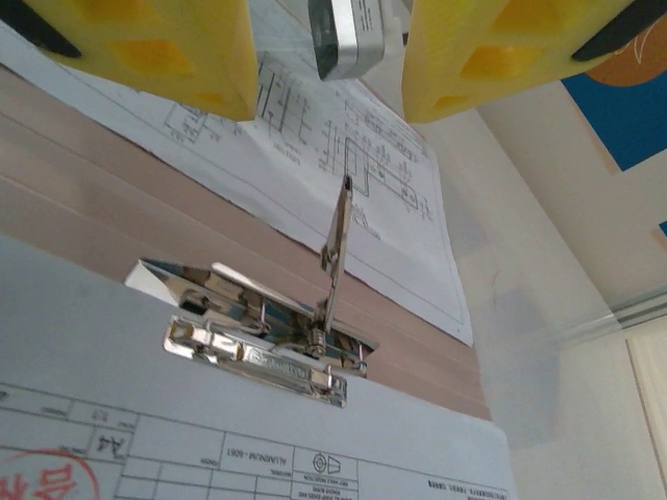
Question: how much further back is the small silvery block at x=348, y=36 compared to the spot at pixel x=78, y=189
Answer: Roughly 6.7 cm

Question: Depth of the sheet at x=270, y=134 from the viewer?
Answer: Roughly 20.6 cm

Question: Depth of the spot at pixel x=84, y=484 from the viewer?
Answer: Roughly 8.8 cm

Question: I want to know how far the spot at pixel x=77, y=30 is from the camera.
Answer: Roughly 5.6 cm

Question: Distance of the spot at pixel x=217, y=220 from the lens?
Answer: Roughly 15.3 cm

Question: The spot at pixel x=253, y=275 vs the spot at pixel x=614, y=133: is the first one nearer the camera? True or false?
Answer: True

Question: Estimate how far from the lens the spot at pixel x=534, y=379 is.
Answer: Roughly 30.1 cm

